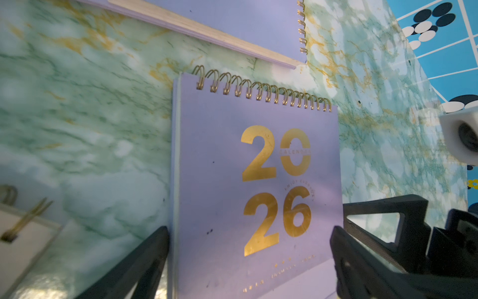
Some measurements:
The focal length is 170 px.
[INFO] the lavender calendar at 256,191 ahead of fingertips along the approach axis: 1.2 in.
